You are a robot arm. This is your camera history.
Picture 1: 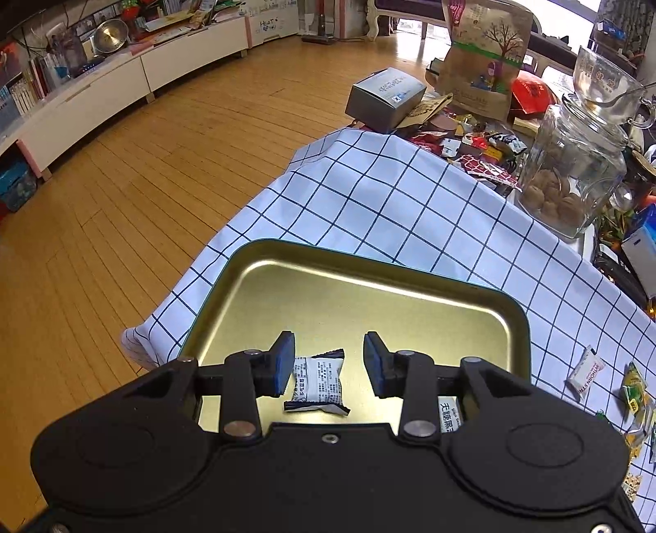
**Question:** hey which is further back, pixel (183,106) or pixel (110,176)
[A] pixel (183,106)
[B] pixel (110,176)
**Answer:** [A]

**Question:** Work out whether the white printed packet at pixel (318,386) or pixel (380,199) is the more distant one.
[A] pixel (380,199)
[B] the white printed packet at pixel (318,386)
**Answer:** [A]

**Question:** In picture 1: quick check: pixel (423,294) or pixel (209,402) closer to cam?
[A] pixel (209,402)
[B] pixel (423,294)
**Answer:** [A]

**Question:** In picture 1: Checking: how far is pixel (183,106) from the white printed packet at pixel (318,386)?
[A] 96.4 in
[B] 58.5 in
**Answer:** [B]

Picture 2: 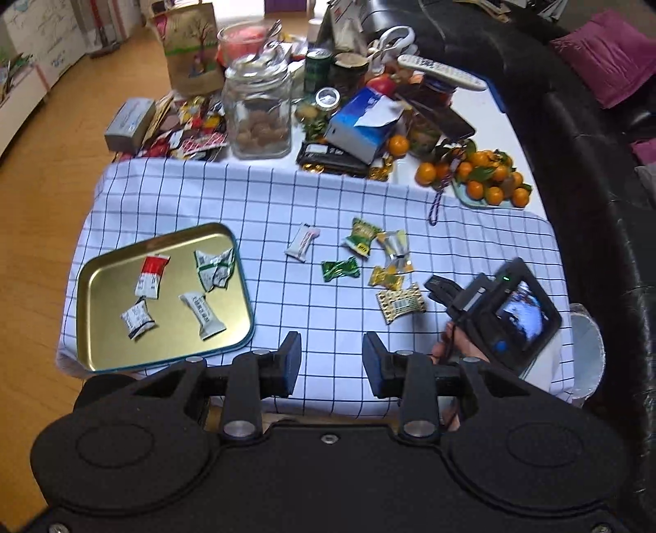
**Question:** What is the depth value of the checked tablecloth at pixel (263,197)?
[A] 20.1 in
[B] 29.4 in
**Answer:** [A]

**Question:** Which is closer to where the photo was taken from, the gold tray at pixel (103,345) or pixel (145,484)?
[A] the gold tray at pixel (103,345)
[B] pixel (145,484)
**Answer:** [B]

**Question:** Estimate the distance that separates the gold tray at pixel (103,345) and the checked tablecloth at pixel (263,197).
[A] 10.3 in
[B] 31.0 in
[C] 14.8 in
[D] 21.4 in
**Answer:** [C]

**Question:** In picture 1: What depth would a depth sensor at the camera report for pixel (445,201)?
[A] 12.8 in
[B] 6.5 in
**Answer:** [A]

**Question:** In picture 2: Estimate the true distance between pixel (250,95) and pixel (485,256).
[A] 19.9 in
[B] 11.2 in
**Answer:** [A]

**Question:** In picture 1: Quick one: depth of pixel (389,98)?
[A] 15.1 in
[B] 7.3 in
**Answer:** [A]

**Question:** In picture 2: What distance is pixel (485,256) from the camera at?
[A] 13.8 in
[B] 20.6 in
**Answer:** [B]

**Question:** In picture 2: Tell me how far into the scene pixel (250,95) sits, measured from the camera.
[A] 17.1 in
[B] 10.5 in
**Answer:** [A]

